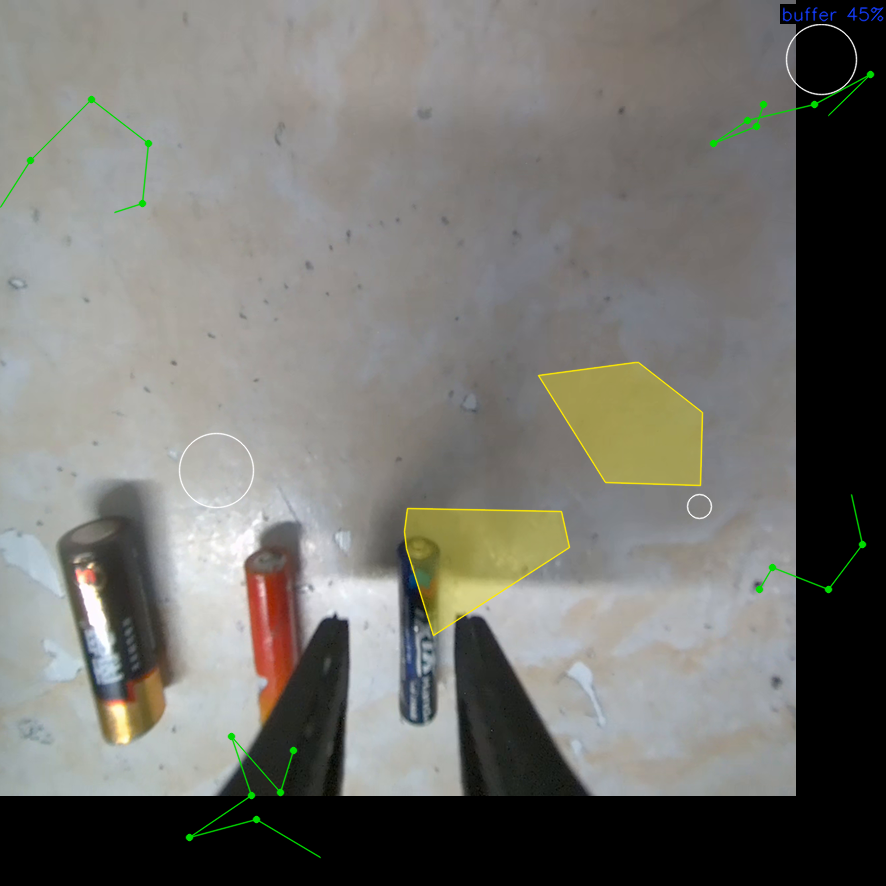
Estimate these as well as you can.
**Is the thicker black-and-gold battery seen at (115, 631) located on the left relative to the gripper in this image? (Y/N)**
Y

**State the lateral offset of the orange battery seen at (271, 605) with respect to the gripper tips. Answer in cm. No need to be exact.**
3 cm left

